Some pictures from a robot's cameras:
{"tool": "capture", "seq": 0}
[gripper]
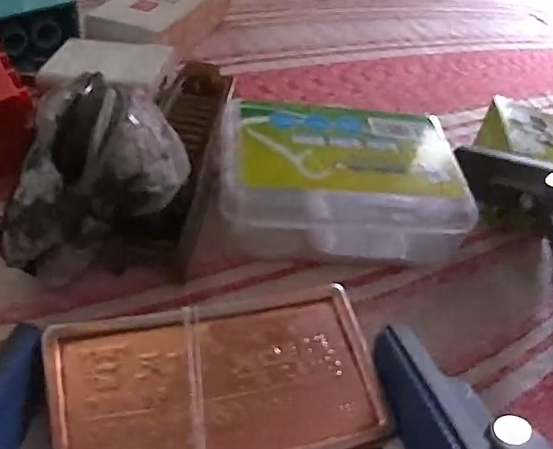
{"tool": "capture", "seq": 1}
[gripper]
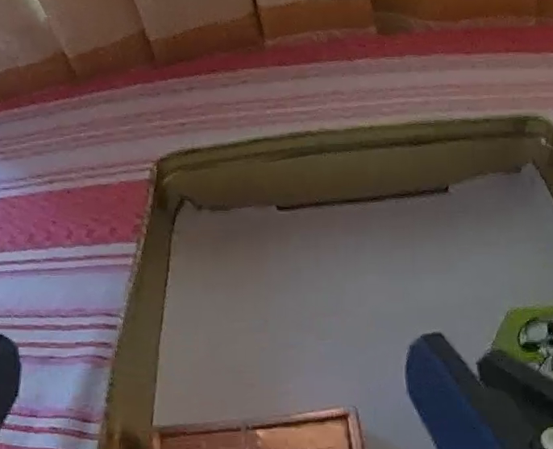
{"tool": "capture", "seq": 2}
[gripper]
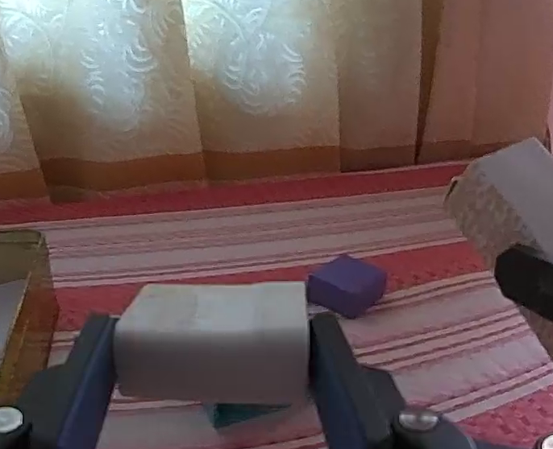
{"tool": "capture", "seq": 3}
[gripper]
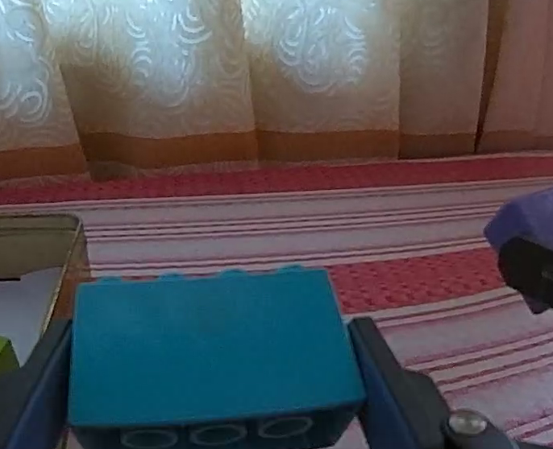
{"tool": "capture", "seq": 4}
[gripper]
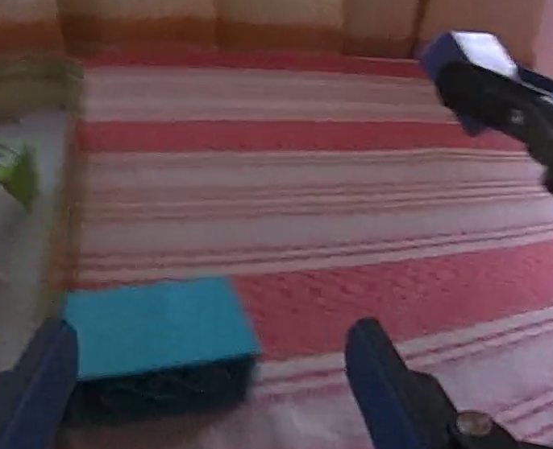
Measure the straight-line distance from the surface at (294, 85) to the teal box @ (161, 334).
34.3 centimeters.
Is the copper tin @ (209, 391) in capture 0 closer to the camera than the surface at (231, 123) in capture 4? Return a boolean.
True
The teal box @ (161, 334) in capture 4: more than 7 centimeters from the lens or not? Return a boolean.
True
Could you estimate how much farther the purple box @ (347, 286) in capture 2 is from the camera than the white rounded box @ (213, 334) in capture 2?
19.3 centimeters.
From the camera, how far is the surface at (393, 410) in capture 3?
8.6 centimeters.
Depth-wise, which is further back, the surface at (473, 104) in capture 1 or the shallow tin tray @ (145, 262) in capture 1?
The surface at (473, 104) in capture 1.
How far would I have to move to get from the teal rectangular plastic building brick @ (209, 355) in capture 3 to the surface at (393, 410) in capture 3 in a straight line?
4.0 centimeters.
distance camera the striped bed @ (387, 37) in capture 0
27.0 centimeters.
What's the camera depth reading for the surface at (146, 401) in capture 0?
9.5 centimeters.
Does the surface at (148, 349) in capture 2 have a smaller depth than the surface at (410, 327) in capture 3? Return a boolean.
True
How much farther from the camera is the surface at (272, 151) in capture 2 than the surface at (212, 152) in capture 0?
35.6 centimeters.
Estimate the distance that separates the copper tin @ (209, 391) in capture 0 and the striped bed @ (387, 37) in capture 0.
23.7 centimeters.
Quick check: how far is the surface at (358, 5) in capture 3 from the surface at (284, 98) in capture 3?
11.2 centimeters.
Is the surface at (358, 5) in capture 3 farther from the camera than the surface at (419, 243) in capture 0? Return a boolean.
True
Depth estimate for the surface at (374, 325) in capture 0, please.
13.7 centimeters.
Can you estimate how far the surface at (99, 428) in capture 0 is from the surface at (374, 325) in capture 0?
8.0 centimeters.
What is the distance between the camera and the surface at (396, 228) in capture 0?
13.8 centimeters.
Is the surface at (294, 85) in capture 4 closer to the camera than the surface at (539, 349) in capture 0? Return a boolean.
False
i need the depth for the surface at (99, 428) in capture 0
8.9 centimeters.
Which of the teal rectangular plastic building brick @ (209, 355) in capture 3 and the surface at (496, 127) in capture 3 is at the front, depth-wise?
The teal rectangular plastic building brick @ (209, 355) in capture 3.
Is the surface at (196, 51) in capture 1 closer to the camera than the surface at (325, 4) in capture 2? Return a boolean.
True
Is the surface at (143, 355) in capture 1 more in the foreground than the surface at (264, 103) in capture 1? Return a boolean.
True
